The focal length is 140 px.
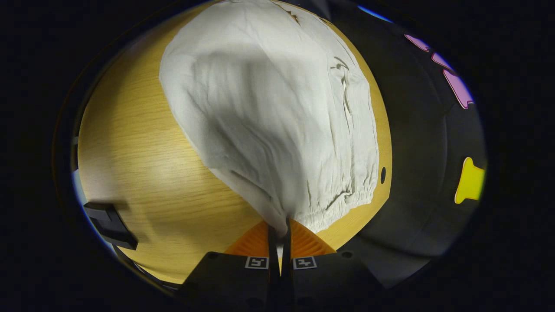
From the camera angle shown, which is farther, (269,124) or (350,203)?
(350,203)

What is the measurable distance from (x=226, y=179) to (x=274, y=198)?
51 mm

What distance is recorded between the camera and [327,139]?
0.170 metres

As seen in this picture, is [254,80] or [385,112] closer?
[254,80]

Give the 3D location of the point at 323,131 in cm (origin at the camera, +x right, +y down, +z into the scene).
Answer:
(5.7, -4.0, 16.6)

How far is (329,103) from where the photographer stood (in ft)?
0.574

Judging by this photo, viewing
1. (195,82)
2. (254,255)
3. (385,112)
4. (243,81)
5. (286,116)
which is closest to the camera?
(254,255)

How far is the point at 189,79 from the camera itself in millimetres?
84

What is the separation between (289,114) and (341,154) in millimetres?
103

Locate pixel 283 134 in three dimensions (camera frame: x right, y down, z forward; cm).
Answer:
(0.5, -2.8, 13.6)

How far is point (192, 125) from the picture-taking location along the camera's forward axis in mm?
94

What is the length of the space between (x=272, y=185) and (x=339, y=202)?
128 millimetres

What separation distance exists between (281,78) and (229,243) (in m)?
0.218

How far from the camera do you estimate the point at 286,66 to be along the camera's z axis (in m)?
0.137

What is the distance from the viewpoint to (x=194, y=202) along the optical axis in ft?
0.341

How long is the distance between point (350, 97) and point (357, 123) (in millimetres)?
58

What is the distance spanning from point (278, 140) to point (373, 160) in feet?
0.821

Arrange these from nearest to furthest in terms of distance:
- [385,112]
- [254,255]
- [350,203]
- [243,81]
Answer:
[254,255] < [243,81] < [350,203] < [385,112]

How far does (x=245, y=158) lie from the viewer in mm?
117

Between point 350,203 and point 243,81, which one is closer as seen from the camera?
point 243,81

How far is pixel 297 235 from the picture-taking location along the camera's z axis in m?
0.098

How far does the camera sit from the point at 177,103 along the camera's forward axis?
8.4 centimetres

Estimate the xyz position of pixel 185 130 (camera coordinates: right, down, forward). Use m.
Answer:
(-0.077, -0.027, 0.093)
